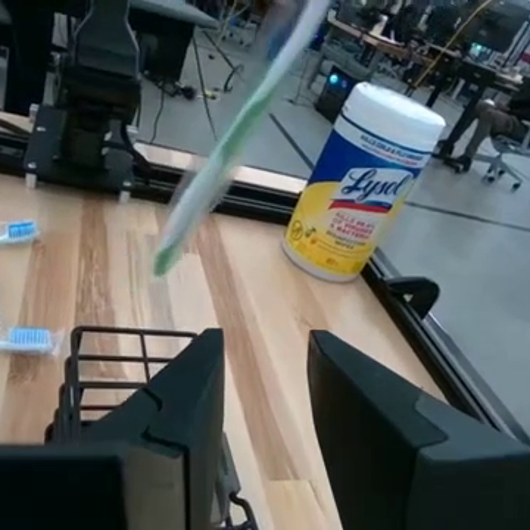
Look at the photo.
Compute the distance along the gripper's forward axis from the finger tips to the blue-and-white toothbrush located at column 30, row 339. Give it in inches. No need to be exact. Answer: 9 in.
Measure the sideways offset of the blue-and-white toothbrush located at column 30, row 339 from the jaws. Give it in inches. No need to be exact. Answer: 6 in to the left.
